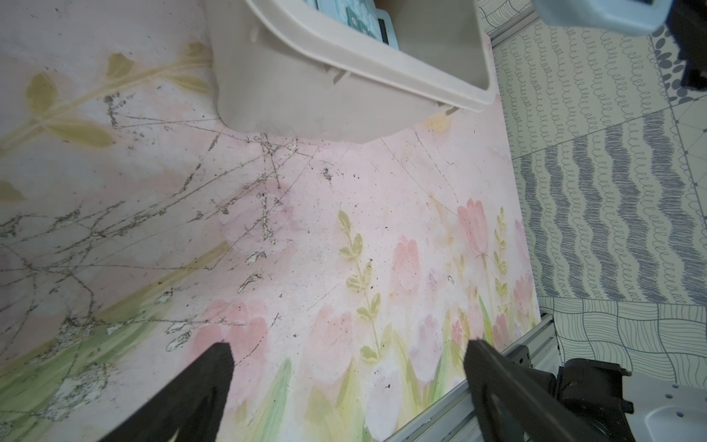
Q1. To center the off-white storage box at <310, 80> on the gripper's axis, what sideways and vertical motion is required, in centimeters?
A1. 2.2 cm to the left, 8.8 cm up

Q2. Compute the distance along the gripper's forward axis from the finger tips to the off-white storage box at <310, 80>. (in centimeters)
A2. About 9.8 cm

